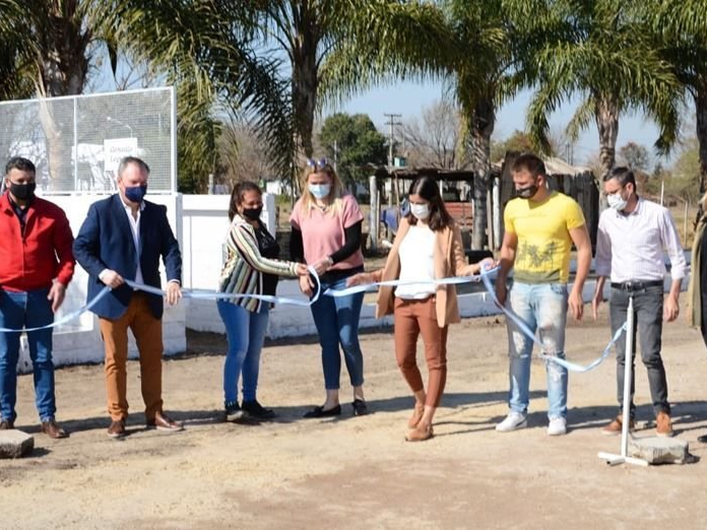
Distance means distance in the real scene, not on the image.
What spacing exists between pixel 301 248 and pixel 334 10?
7621mm

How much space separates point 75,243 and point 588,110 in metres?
19.9

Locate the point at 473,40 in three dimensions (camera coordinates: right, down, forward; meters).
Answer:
(2.20, -4.12, 20.97)

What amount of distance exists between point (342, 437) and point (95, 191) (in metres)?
6.23

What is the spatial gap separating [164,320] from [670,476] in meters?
6.43

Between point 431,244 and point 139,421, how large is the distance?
2582 millimetres

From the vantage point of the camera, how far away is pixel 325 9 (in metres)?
15.4

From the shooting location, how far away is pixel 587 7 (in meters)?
23.9

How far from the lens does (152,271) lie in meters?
8.00

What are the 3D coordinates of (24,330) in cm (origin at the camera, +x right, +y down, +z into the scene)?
(-221, 44, 764)

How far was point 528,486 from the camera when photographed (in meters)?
6.48

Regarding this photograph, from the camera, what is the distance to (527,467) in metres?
6.93

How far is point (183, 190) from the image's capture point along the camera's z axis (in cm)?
2998

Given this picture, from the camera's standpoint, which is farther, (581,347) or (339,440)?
(581,347)

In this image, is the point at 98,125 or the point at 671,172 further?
the point at 671,172

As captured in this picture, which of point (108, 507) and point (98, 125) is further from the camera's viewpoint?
point (98, 125)

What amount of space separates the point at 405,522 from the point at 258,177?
137ft

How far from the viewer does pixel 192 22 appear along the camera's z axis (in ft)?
46.5

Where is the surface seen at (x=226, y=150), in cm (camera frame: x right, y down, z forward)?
(-162, -146, 1450)

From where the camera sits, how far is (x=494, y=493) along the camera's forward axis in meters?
6.34

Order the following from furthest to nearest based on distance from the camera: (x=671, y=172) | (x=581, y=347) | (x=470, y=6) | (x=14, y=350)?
1. (x=671, y=172)
2. (x=470, y=6)
3. (x=581, y=347)
4. (x=14, y=350)

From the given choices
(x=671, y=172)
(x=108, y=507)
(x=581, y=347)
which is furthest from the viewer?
(x=671, y=172)

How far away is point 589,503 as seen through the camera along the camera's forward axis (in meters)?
6.14
